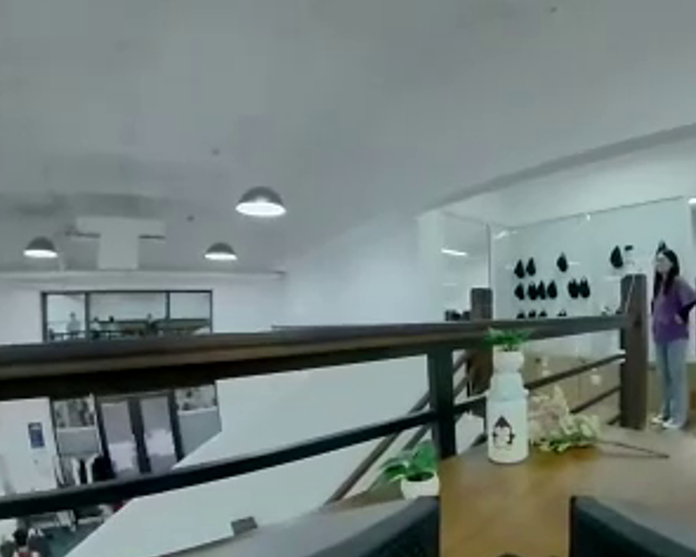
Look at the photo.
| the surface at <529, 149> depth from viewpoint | 2.3 m. |
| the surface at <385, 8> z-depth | 2.5 m. |
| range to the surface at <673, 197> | 2.7 m. |
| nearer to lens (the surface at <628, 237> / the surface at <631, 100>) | The surface at <631, 100>. |
